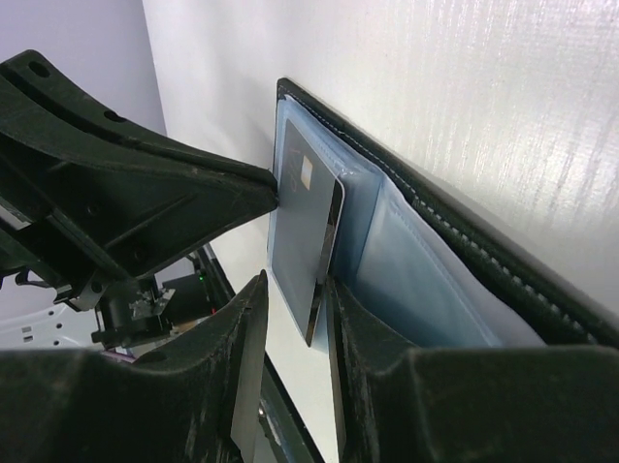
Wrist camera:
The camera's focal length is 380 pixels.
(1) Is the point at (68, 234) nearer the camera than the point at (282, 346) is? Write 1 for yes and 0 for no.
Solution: 1
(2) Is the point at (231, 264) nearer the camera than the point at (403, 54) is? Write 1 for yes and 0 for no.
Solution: 0
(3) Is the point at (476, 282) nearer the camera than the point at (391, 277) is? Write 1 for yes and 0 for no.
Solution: 1
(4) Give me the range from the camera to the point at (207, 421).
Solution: Around 62 mm.
